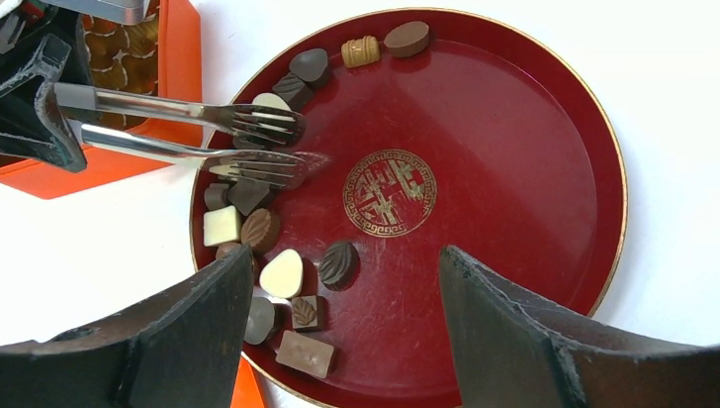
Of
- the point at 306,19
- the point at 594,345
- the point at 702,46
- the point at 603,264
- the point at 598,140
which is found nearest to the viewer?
the point at 594,345

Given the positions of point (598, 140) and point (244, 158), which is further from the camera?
point (244, 158)

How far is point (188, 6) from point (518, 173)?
34.8 cm

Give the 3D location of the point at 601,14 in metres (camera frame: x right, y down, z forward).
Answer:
(0.188, -0.148, 0.336)

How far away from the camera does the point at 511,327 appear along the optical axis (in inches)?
3.26

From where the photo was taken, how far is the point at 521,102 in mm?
321

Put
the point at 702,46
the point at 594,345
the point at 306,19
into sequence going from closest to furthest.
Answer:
the point at 594,345 < the point at 702,46 < the point at 306,19

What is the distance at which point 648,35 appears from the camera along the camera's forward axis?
0.322m

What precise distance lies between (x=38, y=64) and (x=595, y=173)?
32.1 centimetres

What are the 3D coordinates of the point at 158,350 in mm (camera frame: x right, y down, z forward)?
(-36, 26, 74)

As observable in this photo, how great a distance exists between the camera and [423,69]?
350 mm

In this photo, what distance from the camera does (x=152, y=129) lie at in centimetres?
33.6

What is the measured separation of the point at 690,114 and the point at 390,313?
0.806ft

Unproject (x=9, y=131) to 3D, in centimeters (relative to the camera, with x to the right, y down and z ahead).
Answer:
(-19.9, -4.1, 23.5)

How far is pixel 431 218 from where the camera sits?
305 mm

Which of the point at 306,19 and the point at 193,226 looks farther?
the point at 306,19

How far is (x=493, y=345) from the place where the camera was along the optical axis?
93mm

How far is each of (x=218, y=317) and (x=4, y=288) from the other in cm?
39.1

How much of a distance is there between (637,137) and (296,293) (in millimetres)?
259

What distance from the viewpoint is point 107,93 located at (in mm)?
276

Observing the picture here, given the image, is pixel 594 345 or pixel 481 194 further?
pixel 481 194

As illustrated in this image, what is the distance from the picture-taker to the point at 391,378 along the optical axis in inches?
10.81
